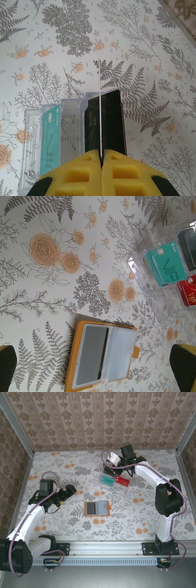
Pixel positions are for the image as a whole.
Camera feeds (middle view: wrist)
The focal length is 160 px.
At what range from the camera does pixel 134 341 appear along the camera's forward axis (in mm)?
317

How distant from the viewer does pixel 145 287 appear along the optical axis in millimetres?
353

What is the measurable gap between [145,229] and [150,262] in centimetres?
8.4

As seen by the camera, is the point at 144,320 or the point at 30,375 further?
the point at 144,320

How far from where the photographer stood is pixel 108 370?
274 millimetres

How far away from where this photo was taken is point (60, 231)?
0.693 feet

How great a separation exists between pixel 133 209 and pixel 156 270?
0.416ft

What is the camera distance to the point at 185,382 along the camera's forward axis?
81 mm

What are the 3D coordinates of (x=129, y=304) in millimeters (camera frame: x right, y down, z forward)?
(63, 20, 322)

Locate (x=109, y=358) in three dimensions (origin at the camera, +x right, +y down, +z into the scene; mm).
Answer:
(20, 111, 275)

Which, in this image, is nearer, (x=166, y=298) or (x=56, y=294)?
(x=56, y=294)

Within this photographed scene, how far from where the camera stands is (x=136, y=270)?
0.33 m

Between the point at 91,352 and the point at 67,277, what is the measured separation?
0.12 metres

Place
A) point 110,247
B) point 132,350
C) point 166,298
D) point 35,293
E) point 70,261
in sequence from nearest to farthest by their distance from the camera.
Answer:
point 35,293 < point 70,261 < point 110,247 < point 132,350 < point 166,298

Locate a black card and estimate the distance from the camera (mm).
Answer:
(192, 247), 304 mm

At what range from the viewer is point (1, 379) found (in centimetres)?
7.8

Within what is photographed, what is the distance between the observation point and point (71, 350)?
21.9 centimetres

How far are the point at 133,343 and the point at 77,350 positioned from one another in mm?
135
